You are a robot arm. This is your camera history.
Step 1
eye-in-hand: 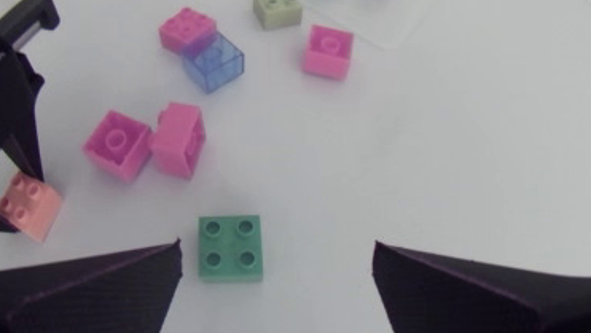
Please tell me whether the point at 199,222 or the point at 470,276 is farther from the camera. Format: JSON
{"estimate": "point at 199,222"}

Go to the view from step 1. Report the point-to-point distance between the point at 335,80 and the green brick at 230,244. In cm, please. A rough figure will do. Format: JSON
{"estimate_cm": 14}

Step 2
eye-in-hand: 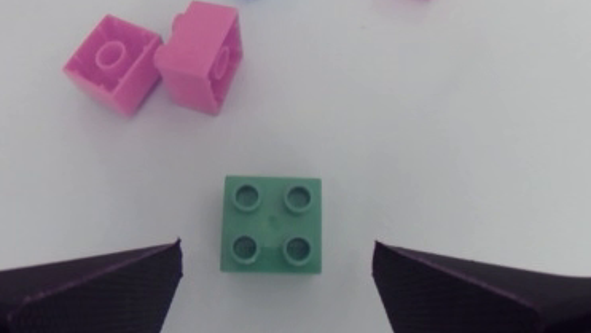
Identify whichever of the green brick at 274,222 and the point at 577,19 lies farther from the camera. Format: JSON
{"estimate": "point at 577,19"}

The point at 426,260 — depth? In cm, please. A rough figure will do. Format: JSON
{"estimate_cm": 8}

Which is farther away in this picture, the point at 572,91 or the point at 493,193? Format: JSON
{"estimate": "point at 572,91"}

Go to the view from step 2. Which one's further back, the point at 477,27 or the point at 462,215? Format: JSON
{"estimate": "point at 477,27"}

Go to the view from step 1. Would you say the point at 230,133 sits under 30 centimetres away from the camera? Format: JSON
{"estimate": true}

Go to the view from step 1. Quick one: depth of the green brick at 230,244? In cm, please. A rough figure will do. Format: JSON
{"estimate_cm": 17}

